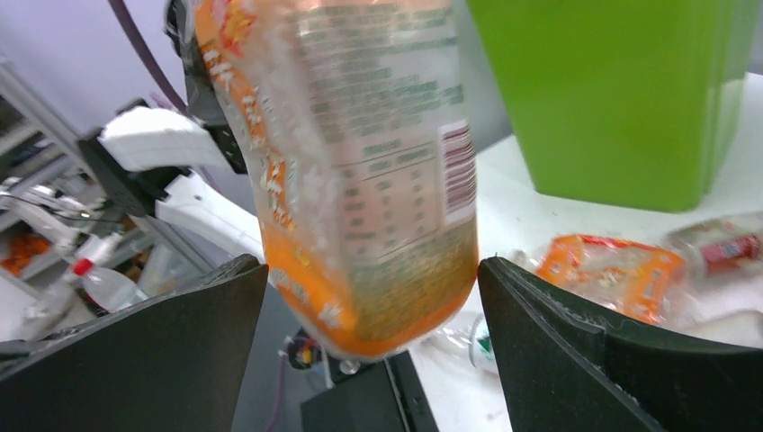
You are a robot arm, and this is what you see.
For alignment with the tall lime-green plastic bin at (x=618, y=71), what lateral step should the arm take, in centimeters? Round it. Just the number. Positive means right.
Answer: 26
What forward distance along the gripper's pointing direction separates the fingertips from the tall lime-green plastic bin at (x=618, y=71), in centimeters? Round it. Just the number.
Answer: 31
